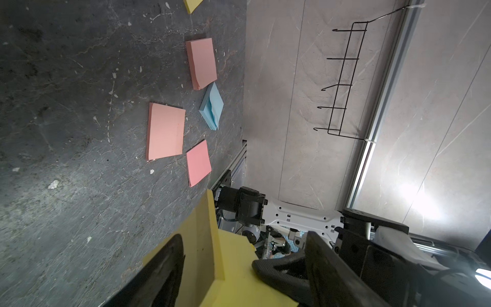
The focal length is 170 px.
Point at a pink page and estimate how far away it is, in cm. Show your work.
Position in the image: (166, 117)
Endpoints: (163, 157), (167, 106)
Size in the image = sqrt((167 - 163)**2 + (157 - 106)**2) = 51 px
Physical size ~ 7.4 cm
Depth = focal length * physical size / size in the image = 170 * 7.4 / 51 = 24.7 cm
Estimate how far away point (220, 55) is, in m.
0.416
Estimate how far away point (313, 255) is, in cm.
8.0
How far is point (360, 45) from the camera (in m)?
0.539
